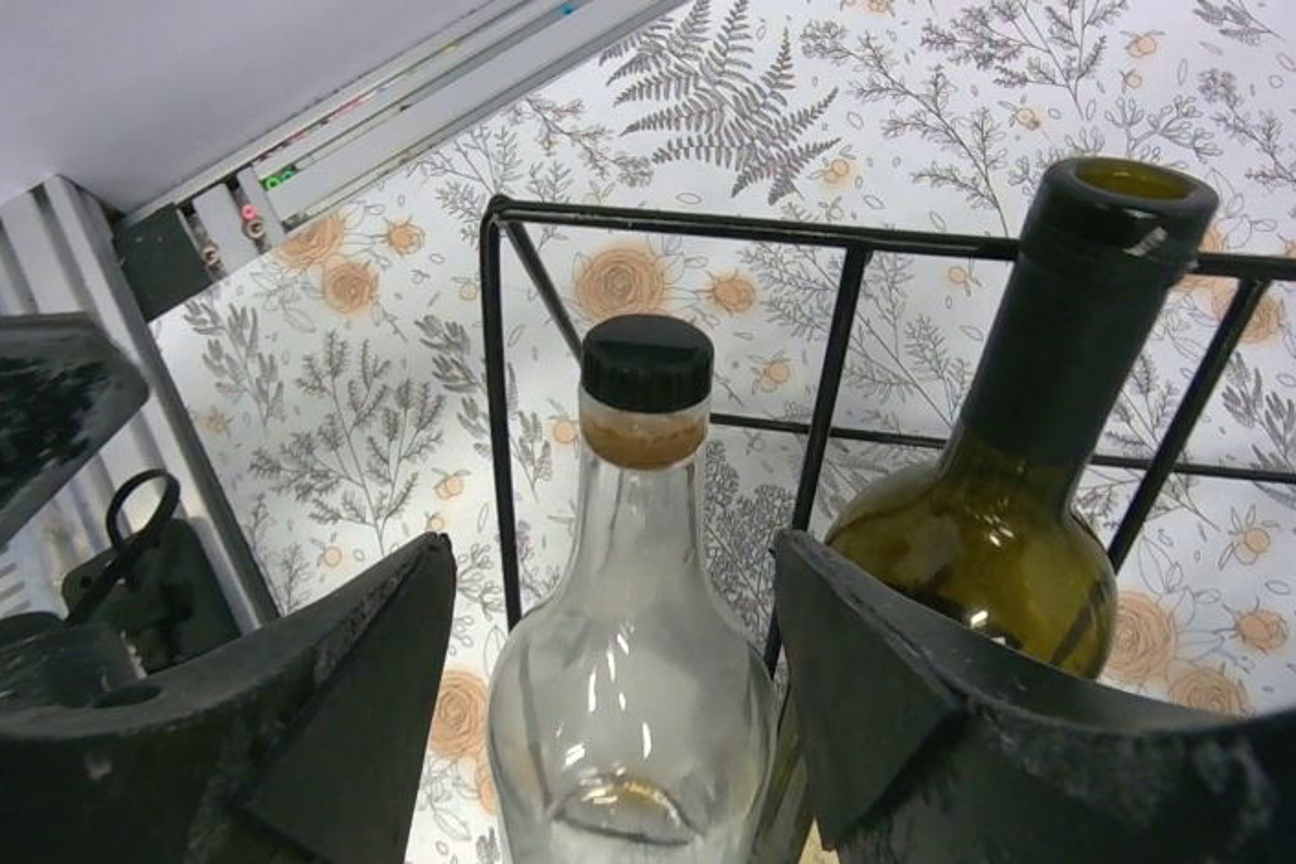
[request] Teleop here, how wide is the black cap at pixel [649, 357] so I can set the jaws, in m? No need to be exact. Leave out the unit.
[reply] 0.03
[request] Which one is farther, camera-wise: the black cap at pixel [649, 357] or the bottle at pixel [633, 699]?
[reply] bottle
